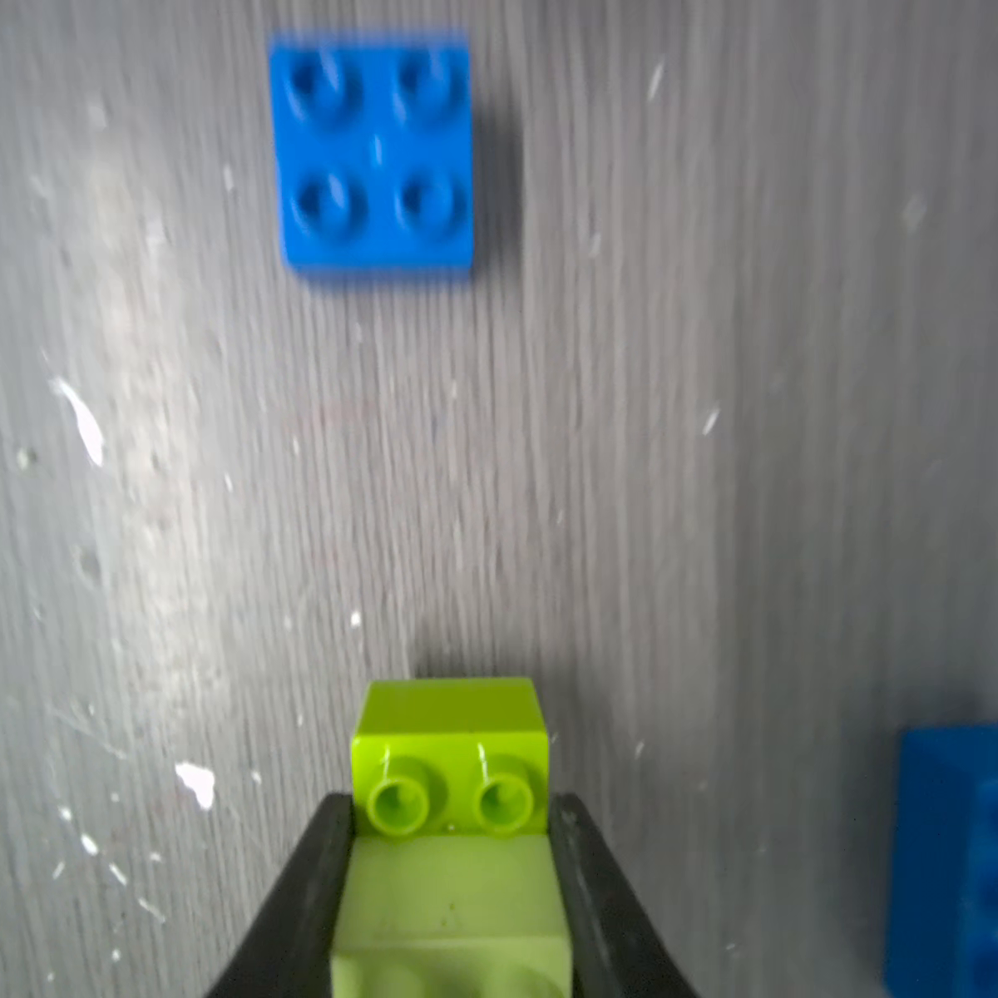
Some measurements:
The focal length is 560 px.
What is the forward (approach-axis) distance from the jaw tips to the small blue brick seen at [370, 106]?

Approximately 41 millimetres.

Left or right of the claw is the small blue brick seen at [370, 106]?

Left.

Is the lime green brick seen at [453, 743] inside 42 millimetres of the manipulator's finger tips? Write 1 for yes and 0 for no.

1

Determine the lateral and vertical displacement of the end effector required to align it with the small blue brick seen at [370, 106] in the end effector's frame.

Left by 16 millimetres; up by 101 millimetres.

